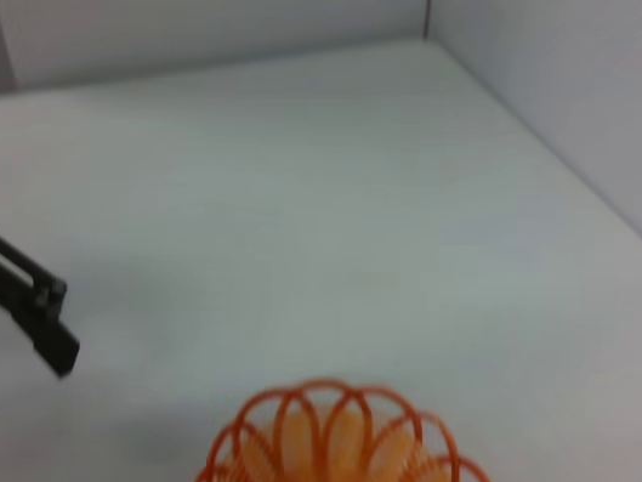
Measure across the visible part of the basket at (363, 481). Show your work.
Actual size: about 14.1 cm
Edge pixels: (195, 481), (488, 481)
Size in the image = 488 - 195 = 293 px
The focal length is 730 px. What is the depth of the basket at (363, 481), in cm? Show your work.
Distance from the camera = focal length * actual size / size in the image = 730 * 14.1 / 293 = 35.1 cm
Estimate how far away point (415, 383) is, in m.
0.41
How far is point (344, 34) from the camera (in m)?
0.73
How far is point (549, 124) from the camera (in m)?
0.58
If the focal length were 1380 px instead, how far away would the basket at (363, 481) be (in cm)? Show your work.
Distance from the camera = focal length * actual size / size in the image = 1380 * 14.1 / 293 = 66.4 cm
